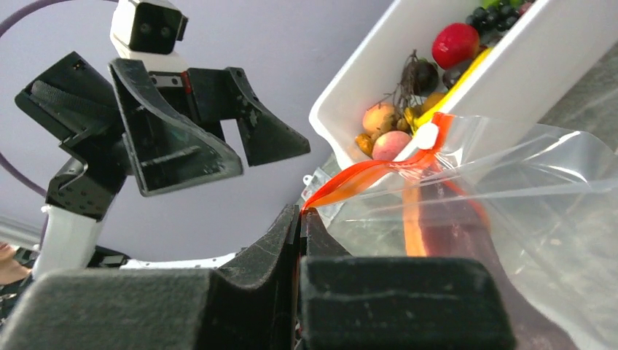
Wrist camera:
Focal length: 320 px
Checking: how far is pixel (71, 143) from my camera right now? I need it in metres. 0.294 m.
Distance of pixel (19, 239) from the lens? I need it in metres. 0.626 m.
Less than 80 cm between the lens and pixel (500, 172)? Yes.
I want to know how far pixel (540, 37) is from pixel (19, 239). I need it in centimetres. 91.4 cm.
